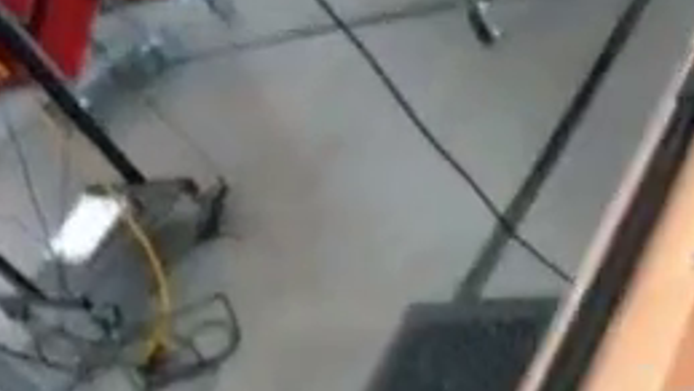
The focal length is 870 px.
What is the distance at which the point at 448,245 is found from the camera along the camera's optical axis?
87.92 inches

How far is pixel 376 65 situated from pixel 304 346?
1373mm

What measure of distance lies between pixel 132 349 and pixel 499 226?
1.16m

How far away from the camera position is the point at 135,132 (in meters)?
4.09

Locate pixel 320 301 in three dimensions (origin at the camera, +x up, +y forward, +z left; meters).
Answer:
(-0.281, 2.351, 0.065)

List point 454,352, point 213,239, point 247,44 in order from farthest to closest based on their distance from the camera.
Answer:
1. point 247,44
2. point 213,239
3. point 454,352

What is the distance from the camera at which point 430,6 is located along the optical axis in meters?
3.54

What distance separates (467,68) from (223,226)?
0.95 meters

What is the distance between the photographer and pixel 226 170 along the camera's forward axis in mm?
3318

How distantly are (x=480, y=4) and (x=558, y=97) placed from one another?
71.0cm

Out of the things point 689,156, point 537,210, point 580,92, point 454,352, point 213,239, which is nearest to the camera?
point 689,156

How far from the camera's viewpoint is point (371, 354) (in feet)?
6.76

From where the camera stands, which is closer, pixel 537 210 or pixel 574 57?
pixel 537 210

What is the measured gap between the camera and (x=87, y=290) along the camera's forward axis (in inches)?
115.35

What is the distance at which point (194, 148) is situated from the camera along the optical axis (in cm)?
362.0

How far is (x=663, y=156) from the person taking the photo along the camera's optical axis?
2.121 feet

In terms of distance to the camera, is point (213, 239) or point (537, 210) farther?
point (213, 239)

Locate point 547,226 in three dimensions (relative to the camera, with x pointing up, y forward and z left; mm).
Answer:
(-70, 2065, -482)

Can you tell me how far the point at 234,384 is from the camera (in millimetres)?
2268

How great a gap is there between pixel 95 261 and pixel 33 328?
271 mm

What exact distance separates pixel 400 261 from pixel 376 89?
1.05 m

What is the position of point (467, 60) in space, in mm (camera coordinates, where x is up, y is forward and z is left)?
(459, 3015, -415)
